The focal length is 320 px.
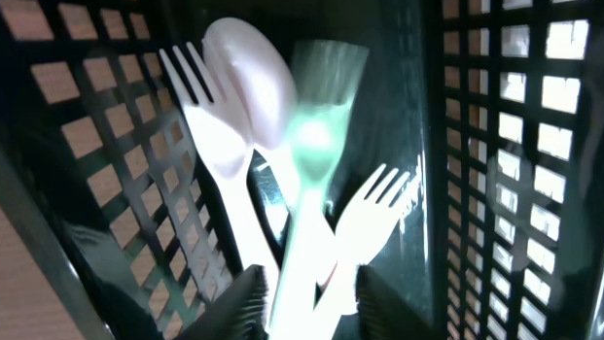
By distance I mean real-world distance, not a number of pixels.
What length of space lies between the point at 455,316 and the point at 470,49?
132mm

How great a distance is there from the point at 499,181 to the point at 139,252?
0.113 metres

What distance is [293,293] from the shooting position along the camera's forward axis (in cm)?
15.1

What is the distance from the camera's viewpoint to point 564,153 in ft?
0.252

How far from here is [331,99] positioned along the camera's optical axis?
0.407ft

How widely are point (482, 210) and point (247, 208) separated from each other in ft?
0.319

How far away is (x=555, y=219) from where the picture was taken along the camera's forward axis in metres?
0.084

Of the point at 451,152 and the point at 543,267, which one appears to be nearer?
the point at 543,267

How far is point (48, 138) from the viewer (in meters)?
0.064

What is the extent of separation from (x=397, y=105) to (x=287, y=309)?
108 mm

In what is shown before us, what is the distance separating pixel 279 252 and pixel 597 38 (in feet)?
0.457

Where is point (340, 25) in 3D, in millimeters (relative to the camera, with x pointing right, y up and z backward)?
(15, 57, -125)

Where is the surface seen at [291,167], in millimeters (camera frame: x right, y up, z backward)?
(-4, 1, -134)

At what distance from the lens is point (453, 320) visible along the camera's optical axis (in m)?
0.165

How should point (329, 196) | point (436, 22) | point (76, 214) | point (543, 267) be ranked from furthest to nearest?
point (329, 196)
point (436, 22)
point (543, 267)
point (76, 214)

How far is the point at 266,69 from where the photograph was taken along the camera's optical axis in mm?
119

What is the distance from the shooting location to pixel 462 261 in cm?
14.2

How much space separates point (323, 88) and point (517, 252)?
0.089m

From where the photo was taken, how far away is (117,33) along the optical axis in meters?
0.091

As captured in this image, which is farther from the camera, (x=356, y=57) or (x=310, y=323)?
(x=310, y=323)

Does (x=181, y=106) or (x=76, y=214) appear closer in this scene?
(x=76, y=214)

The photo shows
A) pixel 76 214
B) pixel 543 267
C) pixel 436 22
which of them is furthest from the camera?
pixel 436 22

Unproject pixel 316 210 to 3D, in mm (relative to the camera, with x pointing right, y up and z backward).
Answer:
(6, -18, -140)
